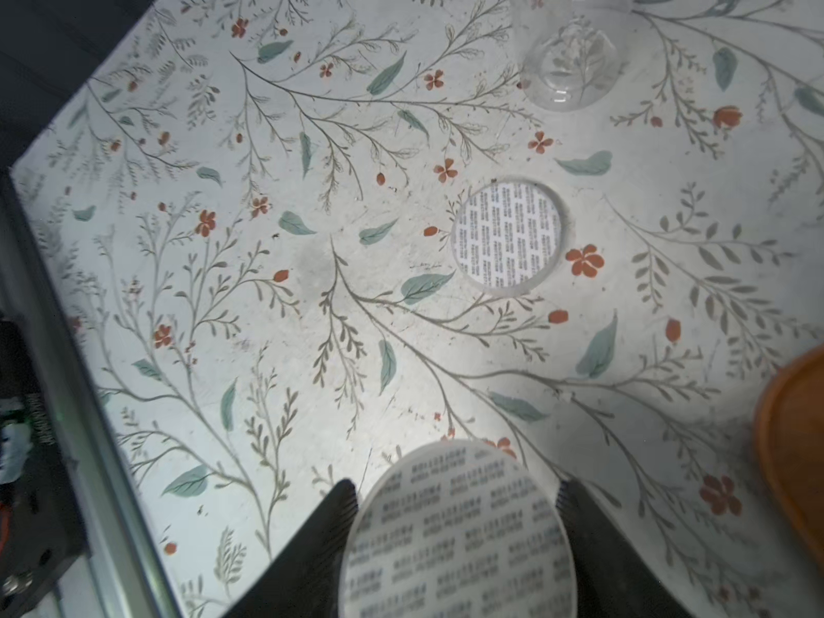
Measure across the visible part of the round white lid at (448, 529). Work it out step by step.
Physical size: about 4.8 cm
Edges: (351, 529), (565, 529)
Size in pixels = 565 - 351 = 214 px
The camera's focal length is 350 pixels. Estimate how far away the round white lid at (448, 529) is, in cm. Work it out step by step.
Depth = focal length * physical size / size in pixels = 350 * 4.8 / 214 = 7.9 cm
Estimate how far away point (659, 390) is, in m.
0.15
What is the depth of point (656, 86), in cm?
18.1
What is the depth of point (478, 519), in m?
0.08
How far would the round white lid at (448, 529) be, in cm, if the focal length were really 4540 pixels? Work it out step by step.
Depth = focal length * physical size / size in pixels = 4540 * 4.8 / 214 = 101.8 cm
